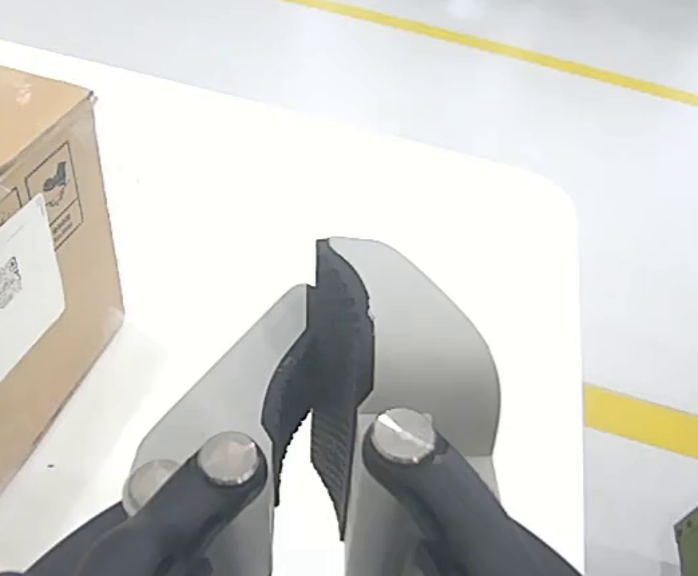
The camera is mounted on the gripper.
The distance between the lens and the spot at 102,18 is 1.720 meters.
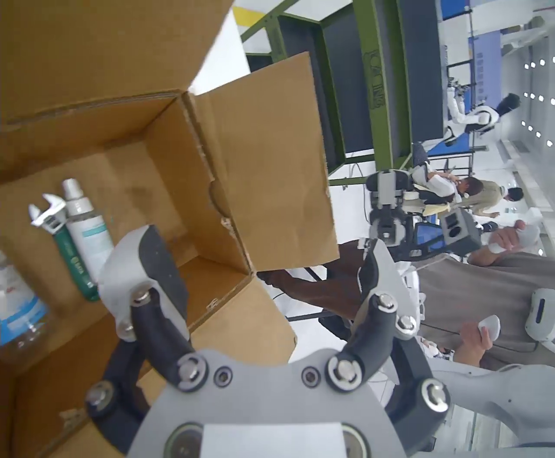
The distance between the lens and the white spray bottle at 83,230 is 0.249 meters.
